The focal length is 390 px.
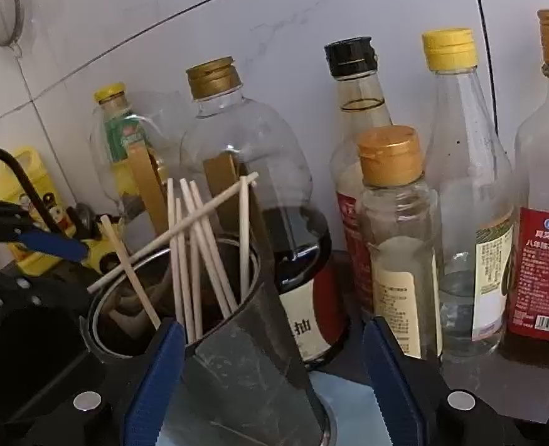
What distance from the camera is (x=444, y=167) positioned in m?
0.211

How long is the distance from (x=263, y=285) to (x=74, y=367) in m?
0.686

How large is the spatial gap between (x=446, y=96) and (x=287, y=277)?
0.542 ft

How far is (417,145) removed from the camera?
189 mm

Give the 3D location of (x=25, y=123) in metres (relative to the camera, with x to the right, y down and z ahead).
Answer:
(-0.516, -0.210, 0.665)

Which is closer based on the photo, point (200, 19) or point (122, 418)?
point (122, 418)

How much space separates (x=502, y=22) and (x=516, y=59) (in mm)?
26

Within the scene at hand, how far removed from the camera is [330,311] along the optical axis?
1.012 feet

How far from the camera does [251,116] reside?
255 millimetres

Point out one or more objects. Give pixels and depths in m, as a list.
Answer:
- black utensil holder (250, 376): 0.176 m

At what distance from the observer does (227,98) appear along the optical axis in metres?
0.247

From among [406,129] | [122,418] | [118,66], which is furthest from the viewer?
[118,66]

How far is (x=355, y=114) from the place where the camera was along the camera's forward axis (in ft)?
0.790

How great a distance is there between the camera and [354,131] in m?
0.247

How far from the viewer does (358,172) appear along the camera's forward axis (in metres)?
0.250

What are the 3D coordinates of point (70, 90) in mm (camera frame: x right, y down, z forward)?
(-330, -218, 540)

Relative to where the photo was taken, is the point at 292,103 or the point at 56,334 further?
the point at 56,334

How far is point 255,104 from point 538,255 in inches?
8.52
